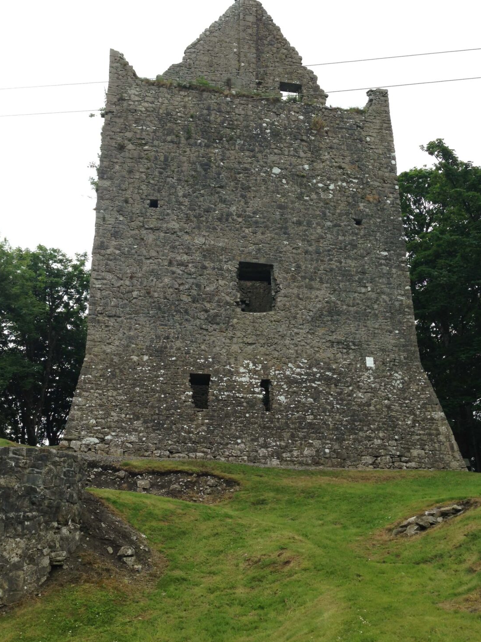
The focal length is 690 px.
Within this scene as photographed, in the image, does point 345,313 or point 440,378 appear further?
point 440,378

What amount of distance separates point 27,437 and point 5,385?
4222 mm

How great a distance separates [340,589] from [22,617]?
14.5 ft

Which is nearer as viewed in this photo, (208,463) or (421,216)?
(208,463)

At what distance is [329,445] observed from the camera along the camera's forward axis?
17.4 metres

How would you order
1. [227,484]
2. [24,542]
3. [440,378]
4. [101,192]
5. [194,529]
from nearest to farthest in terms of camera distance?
[24,542], [194,529], [227,484], [101,192], [440,378]

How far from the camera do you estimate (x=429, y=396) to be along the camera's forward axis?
18.7m

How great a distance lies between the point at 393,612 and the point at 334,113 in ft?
53.4

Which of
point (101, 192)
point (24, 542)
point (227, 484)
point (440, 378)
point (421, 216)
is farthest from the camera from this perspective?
point (421, 216)

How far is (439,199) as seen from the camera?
2683 cm

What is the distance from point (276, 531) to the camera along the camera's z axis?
12461 millimetres

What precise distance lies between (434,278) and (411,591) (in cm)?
1645

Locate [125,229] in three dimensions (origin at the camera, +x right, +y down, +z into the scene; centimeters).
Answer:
(-310, -246, 1854)

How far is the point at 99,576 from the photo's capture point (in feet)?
34.2

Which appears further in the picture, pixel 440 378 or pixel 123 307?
pixel 440 378

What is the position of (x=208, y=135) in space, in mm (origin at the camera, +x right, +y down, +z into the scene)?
(-948, -5424, 20117)

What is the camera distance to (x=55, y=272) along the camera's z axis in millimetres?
27784

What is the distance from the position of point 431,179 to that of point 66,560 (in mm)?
22914

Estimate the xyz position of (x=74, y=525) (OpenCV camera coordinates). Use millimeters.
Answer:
(-2620, 3233, 10903)

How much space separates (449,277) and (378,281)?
5265mm

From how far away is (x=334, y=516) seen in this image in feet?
44.9

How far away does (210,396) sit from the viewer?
56.9ft

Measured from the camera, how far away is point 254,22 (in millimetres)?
22334
